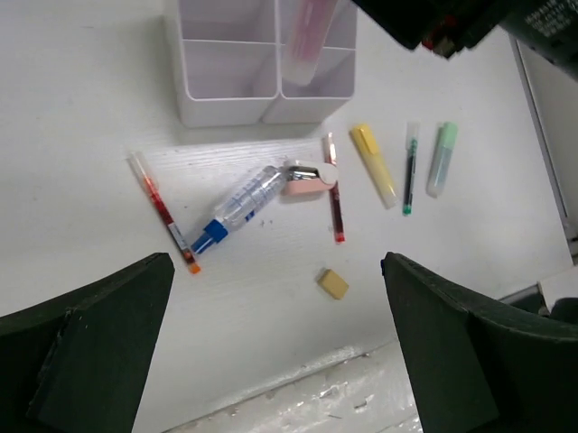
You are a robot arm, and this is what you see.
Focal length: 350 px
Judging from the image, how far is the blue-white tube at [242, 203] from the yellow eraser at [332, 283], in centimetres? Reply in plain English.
The distance separating the blue-white tube at [242, 203] and the yellow eraser at [332, 283] is roughly 14.6 cm.

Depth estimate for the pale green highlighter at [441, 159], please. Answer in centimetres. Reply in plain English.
As far as I can tell, the pale green highlighter at [441, 159] is 52.3 cm from the camera.

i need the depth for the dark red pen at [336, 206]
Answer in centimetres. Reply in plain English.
The dark red pen at [336, 206] sits 44.6 cm from the camera.

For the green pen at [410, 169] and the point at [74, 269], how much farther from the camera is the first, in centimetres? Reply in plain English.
Seen from the camera, the green pen at [410, 169] lies further off than the point at [74, 269] by about 17.4 cm.

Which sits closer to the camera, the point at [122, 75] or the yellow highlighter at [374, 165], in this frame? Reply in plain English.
Of the two, the point at [122, 75] and the yellow highlighter at [374, 165], the one nearest the camera is the point at [122, 75].

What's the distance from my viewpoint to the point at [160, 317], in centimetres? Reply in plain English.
Along the camera's viewing axis, the point at [160, 317] is 13.7 cm out.

